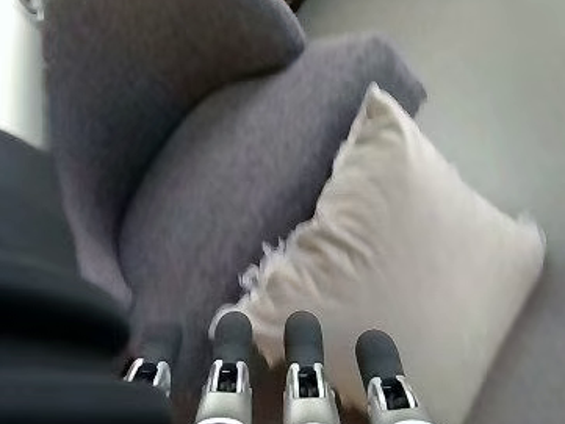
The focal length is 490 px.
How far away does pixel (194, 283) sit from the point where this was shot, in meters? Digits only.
0.739
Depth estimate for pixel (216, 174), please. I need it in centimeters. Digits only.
85.7
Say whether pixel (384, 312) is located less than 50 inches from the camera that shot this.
Yes.
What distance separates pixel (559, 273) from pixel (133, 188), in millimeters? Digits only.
897
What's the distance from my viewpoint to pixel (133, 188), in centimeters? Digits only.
117.9
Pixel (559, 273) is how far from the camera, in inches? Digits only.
32.3
